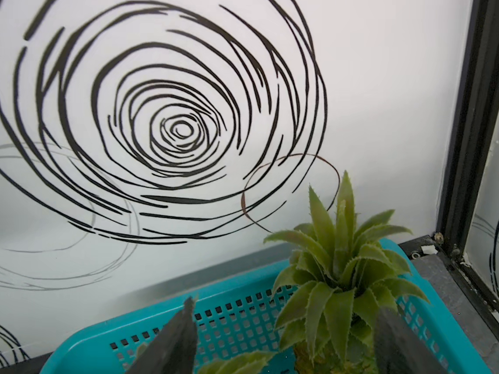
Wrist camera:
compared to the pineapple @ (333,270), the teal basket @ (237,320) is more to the left in this shot.
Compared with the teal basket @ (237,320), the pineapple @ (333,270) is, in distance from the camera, closer.
